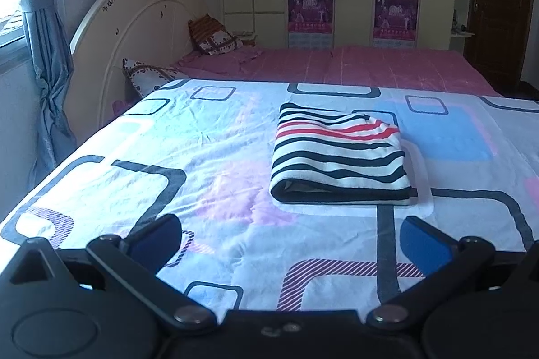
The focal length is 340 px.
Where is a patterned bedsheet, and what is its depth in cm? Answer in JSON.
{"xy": [492, 165], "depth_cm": 58.5}
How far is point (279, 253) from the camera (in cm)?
41.2
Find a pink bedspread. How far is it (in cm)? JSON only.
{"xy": [447, 71], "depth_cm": 186.0}
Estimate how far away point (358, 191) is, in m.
0.49
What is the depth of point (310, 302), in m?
0.35
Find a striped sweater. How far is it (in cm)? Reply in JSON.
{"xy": [329, 156], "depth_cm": 54.0}
